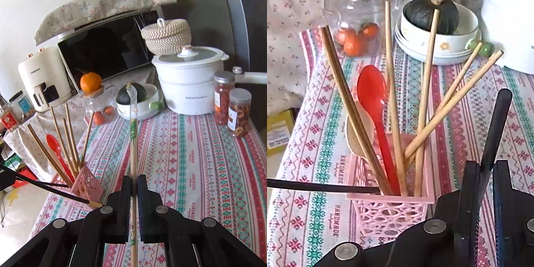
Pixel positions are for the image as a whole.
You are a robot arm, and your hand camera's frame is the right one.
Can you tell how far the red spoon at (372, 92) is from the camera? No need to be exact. ~10in
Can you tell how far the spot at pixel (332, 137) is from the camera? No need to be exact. ~16in
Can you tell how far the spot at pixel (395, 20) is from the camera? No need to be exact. ~22in
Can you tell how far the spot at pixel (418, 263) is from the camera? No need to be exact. ~3in
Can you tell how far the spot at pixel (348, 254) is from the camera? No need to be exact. ~3in
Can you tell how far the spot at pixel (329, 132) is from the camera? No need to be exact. ~16in
